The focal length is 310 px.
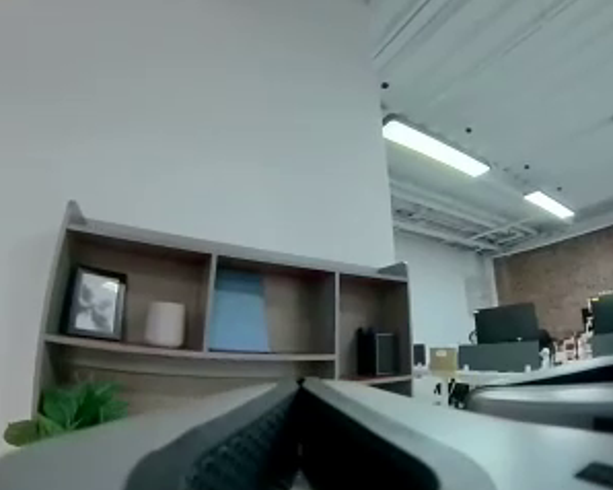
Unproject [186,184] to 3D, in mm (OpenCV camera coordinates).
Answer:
(-327, -164, 794)

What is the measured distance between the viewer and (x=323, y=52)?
120.3cm

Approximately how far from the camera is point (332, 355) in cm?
71.2

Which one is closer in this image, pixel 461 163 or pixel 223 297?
pixel 223 297

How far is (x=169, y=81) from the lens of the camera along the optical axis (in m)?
0.84

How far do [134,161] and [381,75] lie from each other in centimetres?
192.7

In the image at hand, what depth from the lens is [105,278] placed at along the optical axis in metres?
0.60

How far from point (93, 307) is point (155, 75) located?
2.344 feet

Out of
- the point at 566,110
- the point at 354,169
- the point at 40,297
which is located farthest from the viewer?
the point at 566,110

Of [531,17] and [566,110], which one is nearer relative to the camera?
[531,17]

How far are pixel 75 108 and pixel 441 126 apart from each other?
271.0cm

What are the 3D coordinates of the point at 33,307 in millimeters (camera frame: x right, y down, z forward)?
(-611, 152, 553)

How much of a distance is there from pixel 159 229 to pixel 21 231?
0.34 meters

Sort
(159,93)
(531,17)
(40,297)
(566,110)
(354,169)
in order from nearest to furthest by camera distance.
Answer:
(40,297) → (159,93) → (354,169) → (531,17) → (566,110)

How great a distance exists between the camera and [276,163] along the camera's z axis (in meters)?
0.94

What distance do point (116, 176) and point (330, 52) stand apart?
3.421 feet

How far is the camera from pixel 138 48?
81.4 cm

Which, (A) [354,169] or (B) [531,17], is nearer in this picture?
(A) [354,169]

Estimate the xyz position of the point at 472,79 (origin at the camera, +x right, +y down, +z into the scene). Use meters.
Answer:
(1.260, -1.227, 2.000)

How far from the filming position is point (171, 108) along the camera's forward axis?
2.702 ft

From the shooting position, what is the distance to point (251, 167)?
0.90m

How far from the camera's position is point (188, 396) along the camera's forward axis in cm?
65.4

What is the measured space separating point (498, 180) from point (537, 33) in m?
1.71
